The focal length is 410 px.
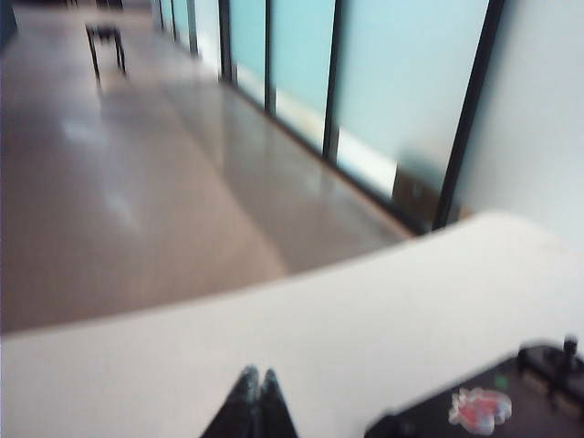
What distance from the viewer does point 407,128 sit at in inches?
82.35

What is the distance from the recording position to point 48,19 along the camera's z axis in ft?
21.251

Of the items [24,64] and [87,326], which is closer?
[87,326]

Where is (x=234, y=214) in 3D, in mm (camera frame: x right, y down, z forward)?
(-346, -28, 2207)

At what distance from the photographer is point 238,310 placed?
1.400 ft

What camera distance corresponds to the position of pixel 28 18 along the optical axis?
20.809 ft

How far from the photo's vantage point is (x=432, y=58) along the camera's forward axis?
1.860 m

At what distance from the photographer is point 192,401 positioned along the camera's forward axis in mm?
334

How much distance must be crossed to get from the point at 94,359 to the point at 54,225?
76.67 inches

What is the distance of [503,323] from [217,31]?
509.9cm

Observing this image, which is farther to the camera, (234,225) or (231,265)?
(234,225)

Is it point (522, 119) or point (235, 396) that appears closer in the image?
point (235, 396)

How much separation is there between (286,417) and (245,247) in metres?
1.881

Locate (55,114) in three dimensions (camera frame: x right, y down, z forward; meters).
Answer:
(-2.034, -0.879, 3.462)

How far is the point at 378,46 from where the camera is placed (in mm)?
2197

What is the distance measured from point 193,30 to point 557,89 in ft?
17.946

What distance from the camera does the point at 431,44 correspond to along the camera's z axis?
72.89 inches
